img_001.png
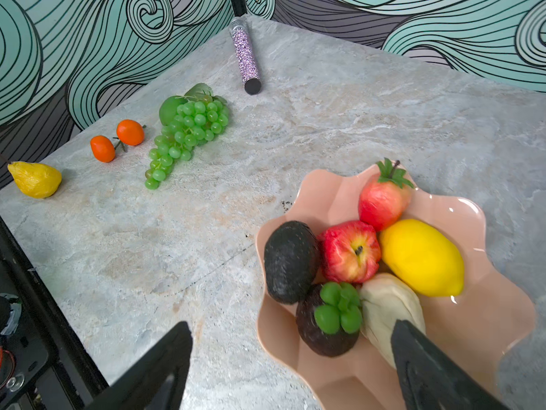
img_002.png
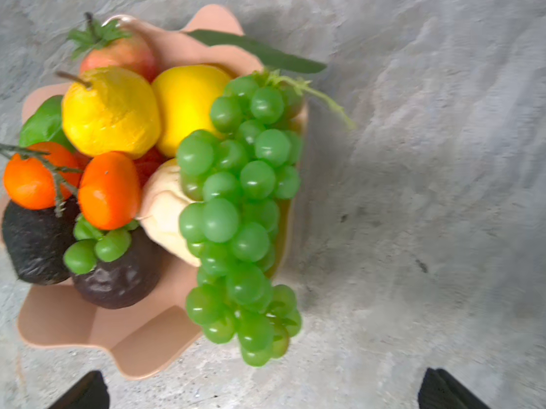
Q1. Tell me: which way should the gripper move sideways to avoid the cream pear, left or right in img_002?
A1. right

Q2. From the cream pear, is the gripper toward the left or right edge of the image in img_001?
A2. left

